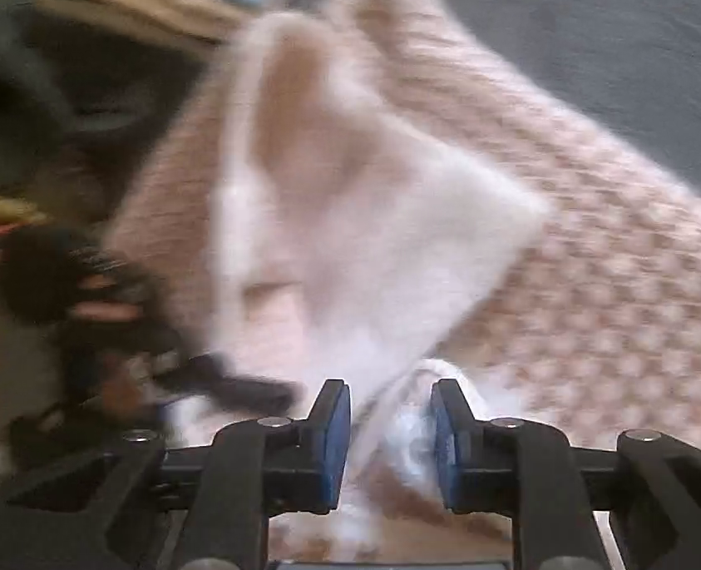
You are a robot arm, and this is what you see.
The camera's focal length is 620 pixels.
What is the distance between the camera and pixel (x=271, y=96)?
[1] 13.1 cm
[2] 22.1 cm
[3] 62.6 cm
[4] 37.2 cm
4
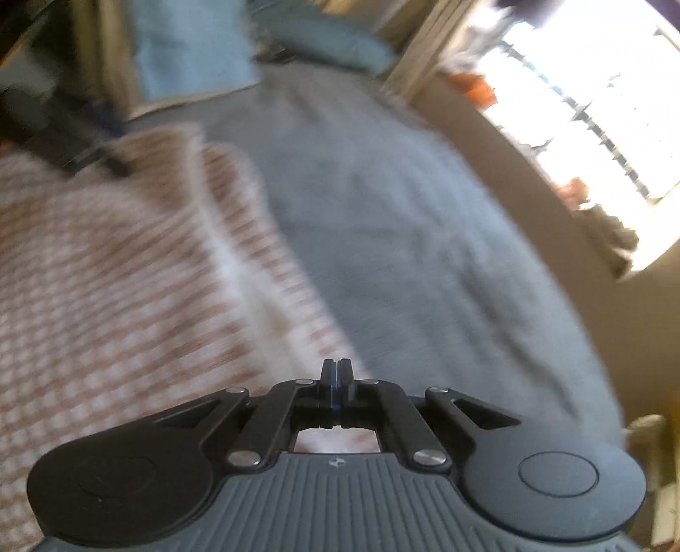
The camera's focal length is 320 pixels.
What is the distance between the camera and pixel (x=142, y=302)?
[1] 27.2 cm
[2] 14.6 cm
2
